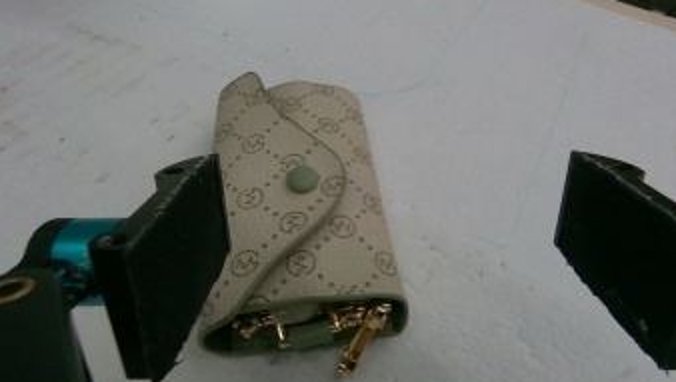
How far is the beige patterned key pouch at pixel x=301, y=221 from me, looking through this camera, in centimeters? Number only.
13.2
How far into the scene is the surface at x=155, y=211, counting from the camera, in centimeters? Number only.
7.8
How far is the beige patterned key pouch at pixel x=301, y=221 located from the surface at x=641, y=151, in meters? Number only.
0.185
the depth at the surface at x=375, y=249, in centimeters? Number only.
13.7
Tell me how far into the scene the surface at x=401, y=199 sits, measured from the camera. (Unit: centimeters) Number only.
18.0
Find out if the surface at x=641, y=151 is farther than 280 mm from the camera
No
